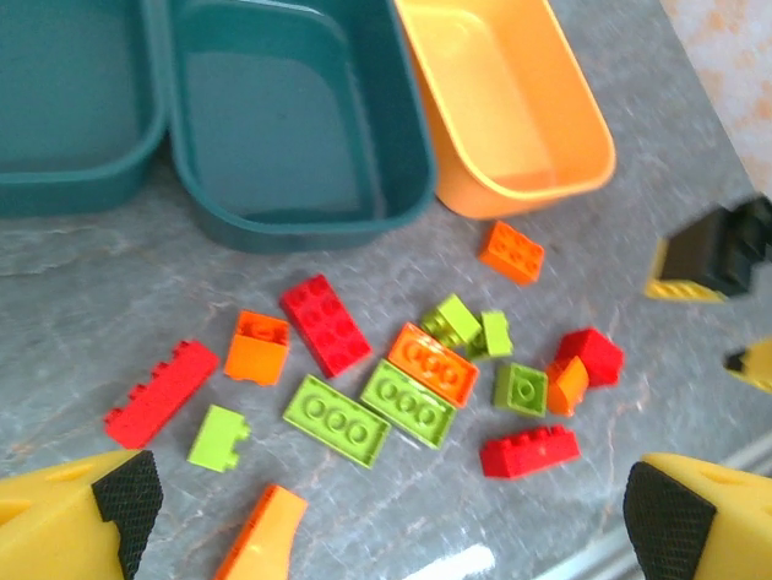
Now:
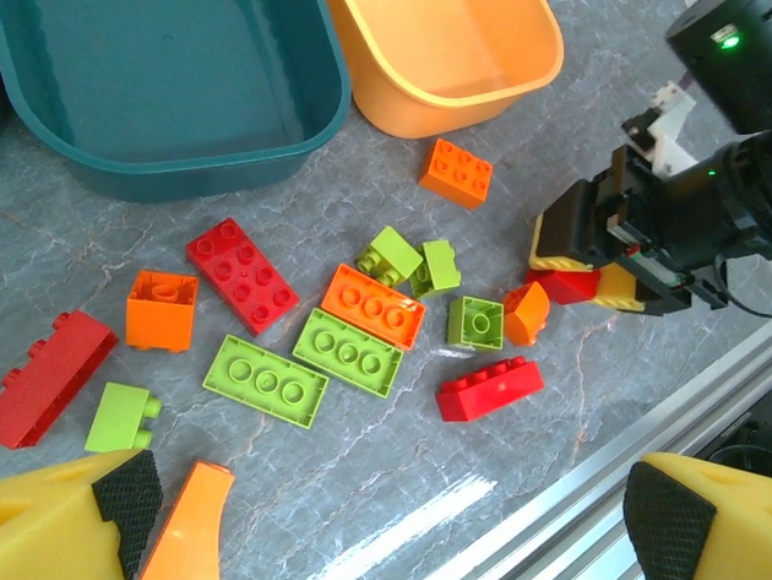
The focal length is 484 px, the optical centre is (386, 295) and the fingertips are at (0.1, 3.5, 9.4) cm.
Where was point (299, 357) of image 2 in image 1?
[366, 402]
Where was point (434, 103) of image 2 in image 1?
[498, 192]
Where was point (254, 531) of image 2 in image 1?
[311, 558]
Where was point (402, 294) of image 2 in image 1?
[458, 356]
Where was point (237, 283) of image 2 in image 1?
[321, 331]
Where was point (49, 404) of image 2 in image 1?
[162, 418]
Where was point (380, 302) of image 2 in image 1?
[438, 361]
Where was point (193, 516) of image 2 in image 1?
[271, 535]
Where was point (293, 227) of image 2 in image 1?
[369, 286]
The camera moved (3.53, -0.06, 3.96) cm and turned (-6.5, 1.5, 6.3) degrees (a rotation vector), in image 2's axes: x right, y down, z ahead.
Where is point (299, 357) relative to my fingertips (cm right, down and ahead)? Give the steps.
Match in image 1: (366, 402)
Lens distortion: small
Corrected for the turn = (366, 402) rotated by (6.5, -1.5, -6.3) degrees = (362, 348)
Shift in x = 362 - 299 = 63 px
Pixels from centre = 362 - 386 = -24 px
Depth = (focal length * move right - pixels from centre * move ahead) / shift = (484 * 3.53 - (-24) * 3.96) / 63 = (1708.52 - (-95.04)) / 63 = 1803.56 / 63 = 28.6 cm
Right of the camera = (x - centre x) * depth / focal length = (299 - 386) * 28.6 / 484 = -5.1 cm
Down from the camera = (y - centre y) * depth / focal length = (357 - 295) * 28.6 / 484 = 3.7 cm
Offset = (right, down, depth) - fingertips = (-5.1, 3.7, 28.6) - (0.1, 3.5, 9.4) = (-5.2, 0.2, 19.2) cm
If I closed now, would that point be between the fingertips? no
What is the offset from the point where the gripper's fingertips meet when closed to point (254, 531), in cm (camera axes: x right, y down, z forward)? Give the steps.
Match in image 1: (311, 558)
Lens distortion: small
Corrected for the turn = (311, 558) rotated by (6.5, -1.5, -6.3) degrees = (327, 498)
Shift in x = 327 - 254 = 73 px
Pixels from centre = 327 - 386 = -59 px
Depth = (focal length * move right - pixels from centre * move ahead) / shift = (484 * 3.53 - (-59) * 3.96) / 73 = (1708.52 - (-233.64)) / 73 = 1942.16 / 73 = 26.6 cm
Right of the camera = (x - centre x) * depth / focal length = (254 - 386) * 26.6 / 484 = -7.3 cm
Down from the camera = (y - centre y) * depth / focal length = (531 - 295) * 26.6 / 484 = 13.0 cm
Offset = (right, down, depth) - fingertips = (-7.3, 13.0, 26.6) - (0.1, 3.5, 9.4) = (-7.4, 9.5, 17.2) cm
If I closed now, would that point be between the fingertips? no
